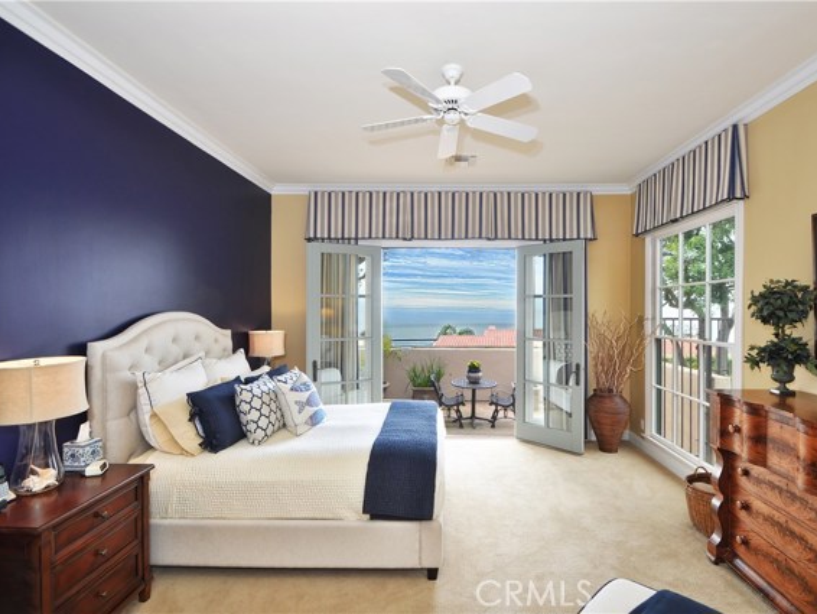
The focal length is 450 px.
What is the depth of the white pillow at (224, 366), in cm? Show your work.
Opposite edges: (206, 373), (248, 362)
Real size: about 31.1 cm
Size in the image = sqrt((248 - 206)^2 + (373 - 362)^2) = 43 px
Distance from the camera = focal length * real size / size in the image = 450 * 31.1 / 43 = 325.5 cm
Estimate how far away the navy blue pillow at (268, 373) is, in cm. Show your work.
Opposite edges: (243, 381), (289, 367)
Real size: about 35.2 cm
Size in the image = sqrt((289 - 243)^2 + (381 - 367)^2) = 48 px
Distance from the camera = focal length * real size / size in the image = 450 * 35.2 / 48 = 330.0 cm
